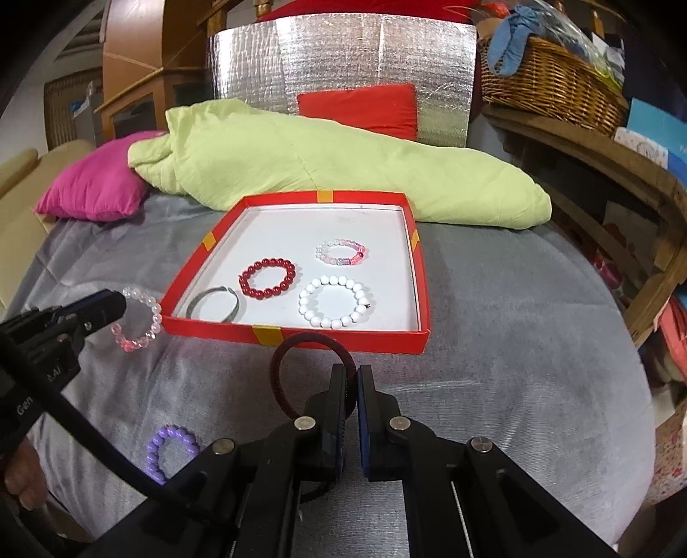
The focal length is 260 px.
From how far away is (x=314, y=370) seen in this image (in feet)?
0.678

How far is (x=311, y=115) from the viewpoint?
2.448 feet

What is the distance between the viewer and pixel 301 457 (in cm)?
6.8

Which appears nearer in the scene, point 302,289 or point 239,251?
point 302,289

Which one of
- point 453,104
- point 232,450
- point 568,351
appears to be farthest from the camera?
point 453,104

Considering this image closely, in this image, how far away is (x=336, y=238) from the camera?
1.087 feet

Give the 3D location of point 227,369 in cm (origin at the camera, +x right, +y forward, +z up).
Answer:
(-10.3, 20.5, -5.7)

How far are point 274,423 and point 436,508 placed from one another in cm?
15.4

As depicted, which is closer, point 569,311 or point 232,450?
point 232,450

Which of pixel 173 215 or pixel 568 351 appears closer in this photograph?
pixel 568 351

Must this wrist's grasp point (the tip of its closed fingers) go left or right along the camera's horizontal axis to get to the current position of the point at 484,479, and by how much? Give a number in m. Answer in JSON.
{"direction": "right", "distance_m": 0.034}

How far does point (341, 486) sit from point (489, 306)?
0.232 meters

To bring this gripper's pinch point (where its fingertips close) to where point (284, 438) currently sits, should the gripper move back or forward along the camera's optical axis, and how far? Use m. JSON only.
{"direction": "back", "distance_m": 0.059}

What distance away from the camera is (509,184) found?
342mm

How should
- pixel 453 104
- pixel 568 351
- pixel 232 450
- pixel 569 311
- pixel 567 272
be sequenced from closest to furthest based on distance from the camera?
pixel 232 450 → pixel 568 351 → pixel 569 311 → pixel 567 272 → pixel 453 104

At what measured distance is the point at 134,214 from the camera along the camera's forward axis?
1.518 ft

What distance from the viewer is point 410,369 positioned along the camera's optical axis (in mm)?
206

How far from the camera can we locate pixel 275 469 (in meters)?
0.057

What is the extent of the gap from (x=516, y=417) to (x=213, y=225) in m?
0.491

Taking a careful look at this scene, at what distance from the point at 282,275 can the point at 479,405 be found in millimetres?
233

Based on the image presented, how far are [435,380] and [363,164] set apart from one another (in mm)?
334

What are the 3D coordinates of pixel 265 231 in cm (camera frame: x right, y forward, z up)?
(-11.8, 35.5, 10.1)

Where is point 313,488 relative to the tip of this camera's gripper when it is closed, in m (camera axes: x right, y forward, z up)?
(-0.023, 0.010, -0.084)

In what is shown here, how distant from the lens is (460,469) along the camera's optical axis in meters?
0.061

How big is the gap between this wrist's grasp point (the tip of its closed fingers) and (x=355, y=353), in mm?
87

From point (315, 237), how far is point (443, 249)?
172 millimetres

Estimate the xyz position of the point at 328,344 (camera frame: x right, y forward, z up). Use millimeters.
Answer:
(-10, 133, -21)
